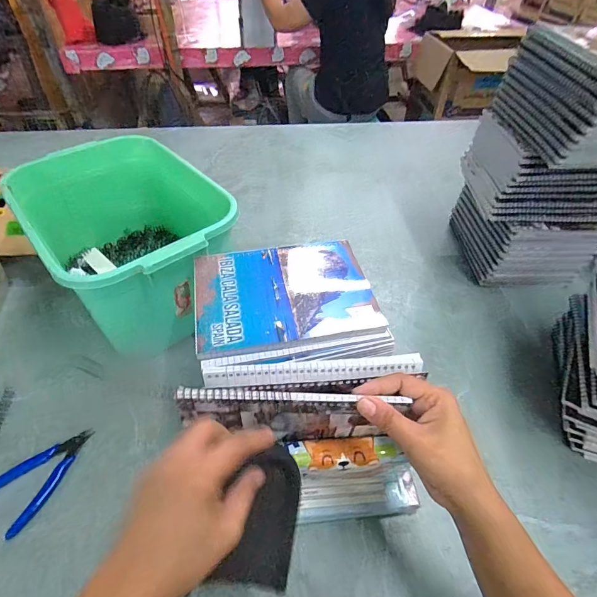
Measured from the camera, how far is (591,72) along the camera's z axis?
427 millimetres

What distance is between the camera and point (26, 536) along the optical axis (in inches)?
14.95

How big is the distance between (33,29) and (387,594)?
262.7cm

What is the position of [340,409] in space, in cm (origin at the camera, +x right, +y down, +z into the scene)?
(3.5, 9.5, 31.0)

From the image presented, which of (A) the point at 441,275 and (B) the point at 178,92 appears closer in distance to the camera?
(A) the point at 441,275

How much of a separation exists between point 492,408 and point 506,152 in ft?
1.216

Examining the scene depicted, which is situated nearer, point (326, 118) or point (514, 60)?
point (514, 60)

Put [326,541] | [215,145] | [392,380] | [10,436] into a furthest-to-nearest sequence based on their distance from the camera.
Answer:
[215,145] > [10,436] > [326,541] > [392,380]

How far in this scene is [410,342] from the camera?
56.7 centimetres

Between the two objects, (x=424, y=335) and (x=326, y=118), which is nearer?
(x=424, y=335)

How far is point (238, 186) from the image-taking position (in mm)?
877

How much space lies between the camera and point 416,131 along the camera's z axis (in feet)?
3.352

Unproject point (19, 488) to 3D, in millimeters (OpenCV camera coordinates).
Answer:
(-326, 221, 408)

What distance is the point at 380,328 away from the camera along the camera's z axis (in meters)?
0.386

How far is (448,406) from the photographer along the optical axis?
29.1cm

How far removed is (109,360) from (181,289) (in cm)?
16.8

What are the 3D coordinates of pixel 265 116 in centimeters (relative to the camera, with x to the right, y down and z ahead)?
(-20.5, -112.4, 223.3)

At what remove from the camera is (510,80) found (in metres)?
0.561

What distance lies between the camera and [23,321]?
570mm

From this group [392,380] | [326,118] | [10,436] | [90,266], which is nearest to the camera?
[392,380]

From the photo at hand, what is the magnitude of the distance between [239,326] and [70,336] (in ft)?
1.117

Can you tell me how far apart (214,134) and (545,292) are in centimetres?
94.7

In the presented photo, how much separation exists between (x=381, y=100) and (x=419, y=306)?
1.433 meters
